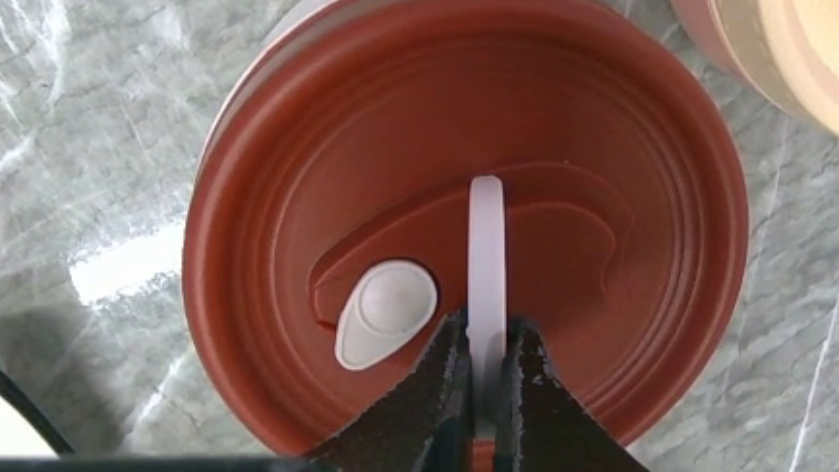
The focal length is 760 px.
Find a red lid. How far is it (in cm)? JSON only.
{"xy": [433, 80], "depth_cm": 13.4}
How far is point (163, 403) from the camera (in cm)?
24.3
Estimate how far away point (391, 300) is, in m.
0.145
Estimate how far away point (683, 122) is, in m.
0.145
